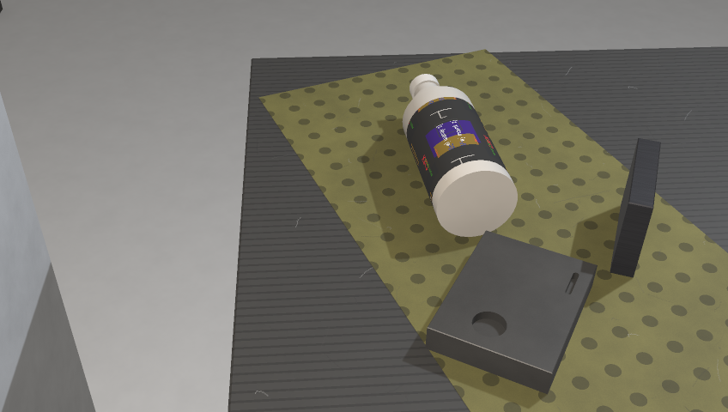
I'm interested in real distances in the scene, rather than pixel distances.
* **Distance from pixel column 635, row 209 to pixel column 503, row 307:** 12.9 cm
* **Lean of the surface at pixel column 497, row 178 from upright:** 0°
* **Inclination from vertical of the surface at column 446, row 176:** 44°
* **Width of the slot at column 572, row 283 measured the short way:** 0.5 cm
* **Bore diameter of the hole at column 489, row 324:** 2.5 cm
